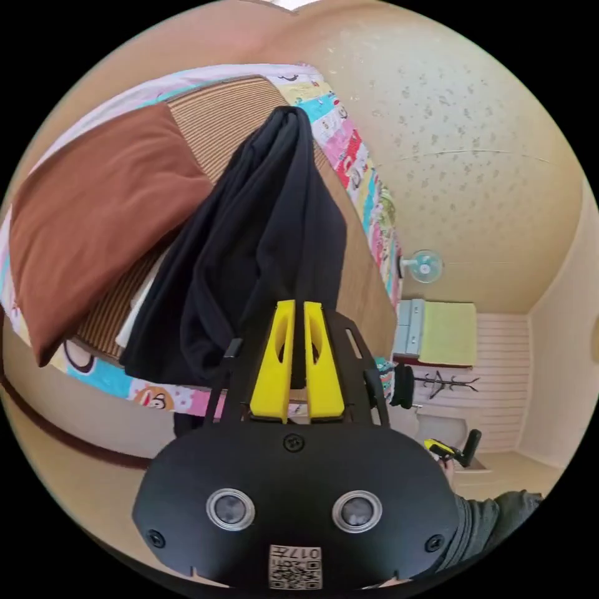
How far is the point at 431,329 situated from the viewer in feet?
6.767

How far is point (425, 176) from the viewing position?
0.847m

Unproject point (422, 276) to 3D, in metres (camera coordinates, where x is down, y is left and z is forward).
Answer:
(-0.270, -1.140, 1.430)

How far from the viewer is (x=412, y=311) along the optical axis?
2.229 meters

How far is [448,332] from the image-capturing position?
1918mm

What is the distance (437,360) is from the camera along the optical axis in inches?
73.86

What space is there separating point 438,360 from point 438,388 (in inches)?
18.70

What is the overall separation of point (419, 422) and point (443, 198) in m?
2.760

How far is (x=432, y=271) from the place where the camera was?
4.413 ft

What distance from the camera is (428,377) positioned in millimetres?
2010

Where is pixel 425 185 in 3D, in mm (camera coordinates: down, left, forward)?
(-868, -896, 909)

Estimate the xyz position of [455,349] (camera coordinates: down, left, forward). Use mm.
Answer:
(598, -2072, 1781)

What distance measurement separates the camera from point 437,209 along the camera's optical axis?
1.039 metres

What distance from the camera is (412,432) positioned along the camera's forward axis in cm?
187.3
